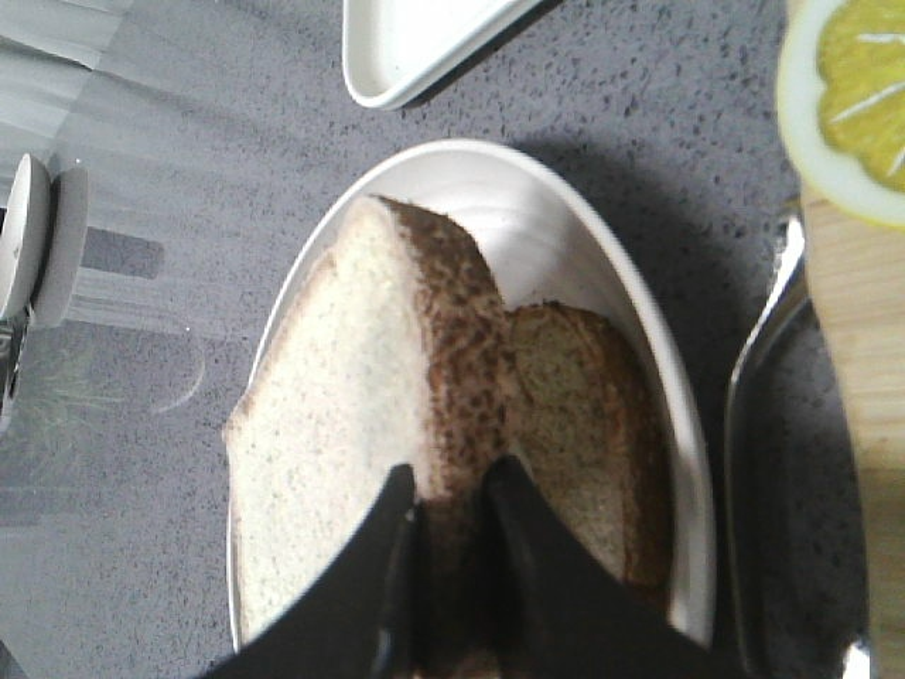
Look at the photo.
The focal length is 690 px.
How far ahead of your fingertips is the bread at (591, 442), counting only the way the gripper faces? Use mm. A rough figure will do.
22mm.

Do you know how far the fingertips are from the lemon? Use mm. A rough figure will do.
94mm.

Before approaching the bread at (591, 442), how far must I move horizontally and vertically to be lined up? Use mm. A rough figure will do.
25mm right and 1mm up.

